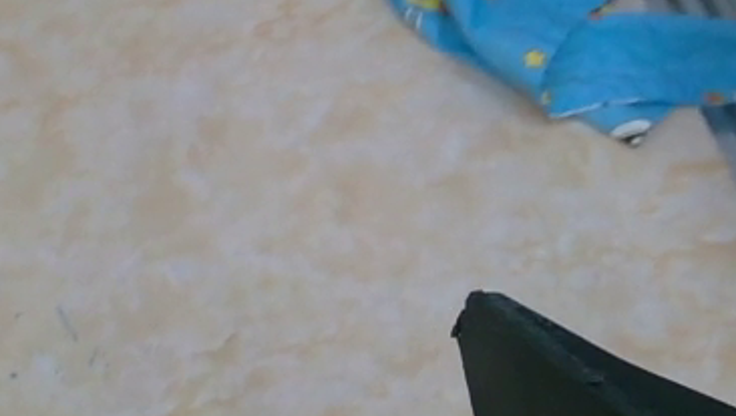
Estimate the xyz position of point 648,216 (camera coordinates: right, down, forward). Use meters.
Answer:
(0.149, 0.004, 0.499)

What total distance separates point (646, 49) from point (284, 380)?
0.286 metres

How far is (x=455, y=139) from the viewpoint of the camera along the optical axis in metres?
0.524

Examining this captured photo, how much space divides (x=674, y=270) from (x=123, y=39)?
0.364 metres

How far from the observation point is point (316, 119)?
53.1 cm

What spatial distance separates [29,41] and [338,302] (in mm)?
290

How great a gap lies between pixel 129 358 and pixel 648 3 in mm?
400

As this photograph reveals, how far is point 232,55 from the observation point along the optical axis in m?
0.560

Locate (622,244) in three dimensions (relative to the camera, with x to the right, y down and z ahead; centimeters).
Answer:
(13.3, 1.9, 49.0)

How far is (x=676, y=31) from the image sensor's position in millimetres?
539

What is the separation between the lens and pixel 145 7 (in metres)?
0.585

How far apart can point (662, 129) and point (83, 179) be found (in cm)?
33.9

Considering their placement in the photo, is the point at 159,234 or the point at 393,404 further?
the point at 159,234

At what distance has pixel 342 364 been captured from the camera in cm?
45.1

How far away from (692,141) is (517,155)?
97 mm

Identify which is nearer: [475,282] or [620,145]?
[475,282]

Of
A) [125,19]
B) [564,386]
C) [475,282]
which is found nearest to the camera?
[564,386]

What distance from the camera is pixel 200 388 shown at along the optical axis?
0.441 meters

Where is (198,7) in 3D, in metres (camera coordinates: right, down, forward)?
(-0.117, -0.138, 0.584)

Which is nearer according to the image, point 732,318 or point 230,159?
point 732,318

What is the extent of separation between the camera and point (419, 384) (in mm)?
446

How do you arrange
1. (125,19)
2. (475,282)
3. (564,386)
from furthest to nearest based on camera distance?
(125,19) → (475,282) → (564,386)

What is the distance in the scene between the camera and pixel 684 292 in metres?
0.476
